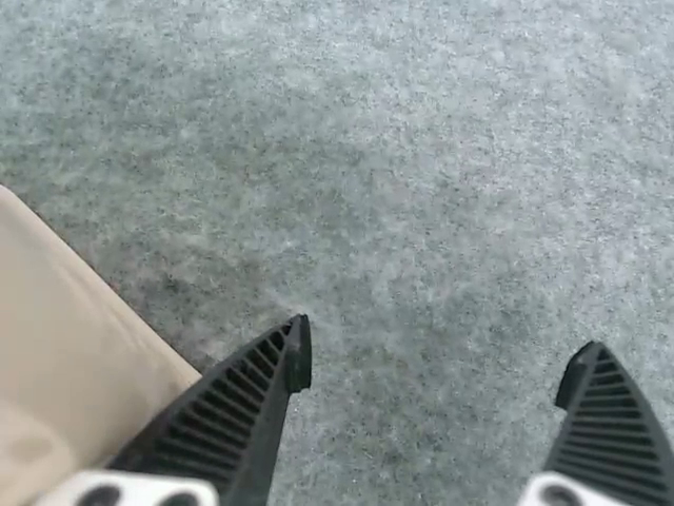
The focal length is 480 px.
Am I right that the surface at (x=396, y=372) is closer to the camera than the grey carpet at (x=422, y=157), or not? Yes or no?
yes

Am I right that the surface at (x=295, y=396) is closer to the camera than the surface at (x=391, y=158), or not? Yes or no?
yes

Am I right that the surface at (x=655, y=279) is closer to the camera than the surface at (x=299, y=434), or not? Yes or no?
no

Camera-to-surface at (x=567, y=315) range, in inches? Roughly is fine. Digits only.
8

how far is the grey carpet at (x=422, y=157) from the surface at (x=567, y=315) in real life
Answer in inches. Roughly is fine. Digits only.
3

